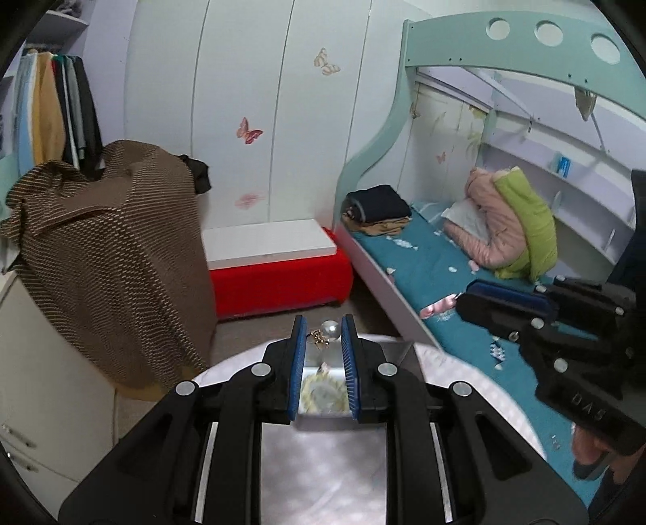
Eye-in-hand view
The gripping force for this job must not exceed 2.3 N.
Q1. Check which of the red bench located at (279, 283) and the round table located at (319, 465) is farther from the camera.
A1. The red bench

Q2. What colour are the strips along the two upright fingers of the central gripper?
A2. The strips along the gripper fingers are blue.

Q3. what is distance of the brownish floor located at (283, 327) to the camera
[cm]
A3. 121.9 cm

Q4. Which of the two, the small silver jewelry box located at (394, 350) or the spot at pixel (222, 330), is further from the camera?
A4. The spot at pixel (222, 330)

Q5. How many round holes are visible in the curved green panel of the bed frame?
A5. Three round holes.

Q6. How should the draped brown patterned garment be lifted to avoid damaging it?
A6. It should be grasped by a thick fold of fabric and lifted slowly so that it does not snag or stretch.

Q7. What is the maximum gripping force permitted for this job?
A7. The maximum permitted gripping force is 2.3 N.

